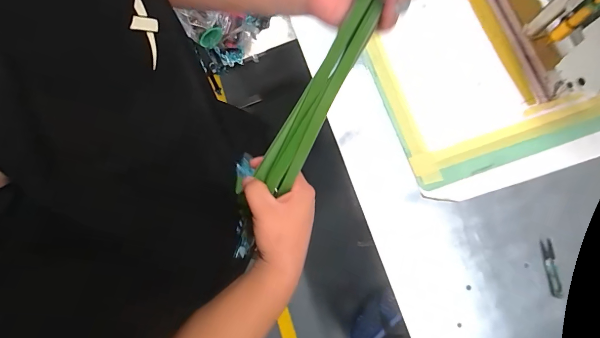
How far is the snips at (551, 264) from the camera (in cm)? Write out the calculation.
Opposite edges: (545, 239), (558, 298)
Real size ≈ 11.3 cm
Apparent size = sqrt((558 - 545)^2 + (298 - 239)^2) = 60 px
Focal length ≈ 320 px
Distance = focal length * real size / apparent size = 320 * 11.3 / 60 = 60.3 cm
